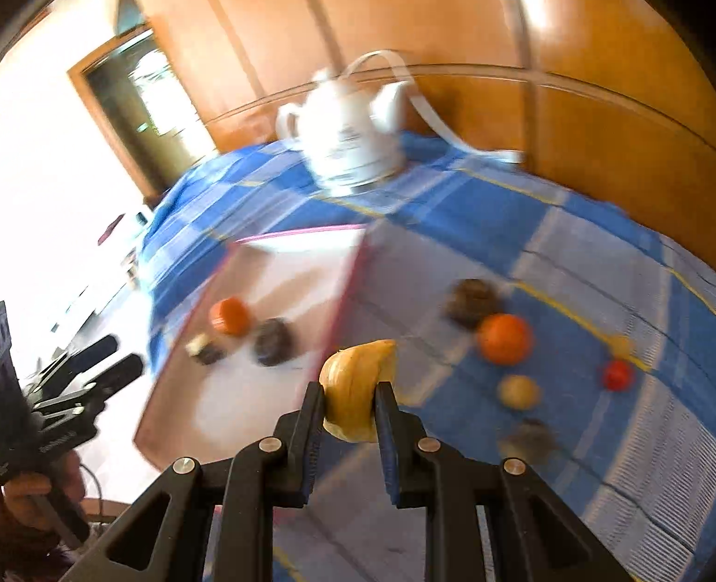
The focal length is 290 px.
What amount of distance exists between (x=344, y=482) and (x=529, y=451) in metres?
0.127

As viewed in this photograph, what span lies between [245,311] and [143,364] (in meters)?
0.133

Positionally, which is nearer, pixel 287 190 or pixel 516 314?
pixel 516 314

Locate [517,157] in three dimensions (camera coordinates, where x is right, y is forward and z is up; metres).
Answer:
(0.241, 0.351, 0.207)

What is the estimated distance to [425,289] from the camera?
26.5cm

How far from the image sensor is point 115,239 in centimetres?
160.7

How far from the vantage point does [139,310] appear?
1531mm

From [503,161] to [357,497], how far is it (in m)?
0.459

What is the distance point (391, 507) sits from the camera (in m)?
0.150

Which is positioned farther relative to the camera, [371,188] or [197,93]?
[197,93]

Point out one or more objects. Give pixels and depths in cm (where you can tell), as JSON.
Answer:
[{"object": "pink tray", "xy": [350, 287], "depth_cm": 27.5}, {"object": "pale round fruit", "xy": [518, 390], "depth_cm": 16.5}, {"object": "red fruit", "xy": [616, 374]}]

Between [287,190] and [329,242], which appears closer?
[329,242]

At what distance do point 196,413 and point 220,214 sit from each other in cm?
45.6

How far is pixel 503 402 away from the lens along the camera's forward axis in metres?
0.180

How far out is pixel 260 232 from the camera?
16.85 inches

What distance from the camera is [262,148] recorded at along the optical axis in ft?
2.587

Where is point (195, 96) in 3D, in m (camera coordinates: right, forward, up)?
(-0.772, 0.987, 0.975)

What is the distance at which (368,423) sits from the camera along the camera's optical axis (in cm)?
10.6
